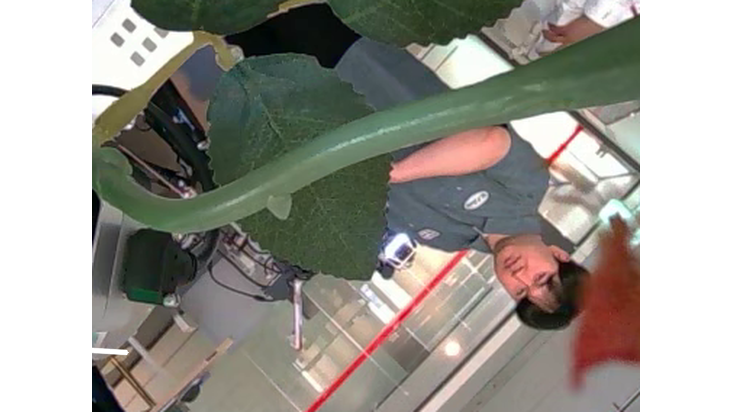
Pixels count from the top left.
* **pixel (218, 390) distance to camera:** 4.5 meters
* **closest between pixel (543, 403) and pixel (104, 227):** pixel (104, 227)
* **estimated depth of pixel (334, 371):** 4.6 meters
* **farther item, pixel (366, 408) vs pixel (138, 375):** pixel (366, 408)
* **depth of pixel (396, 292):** 4.6 meters
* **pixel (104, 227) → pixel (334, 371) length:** 4.6 meters
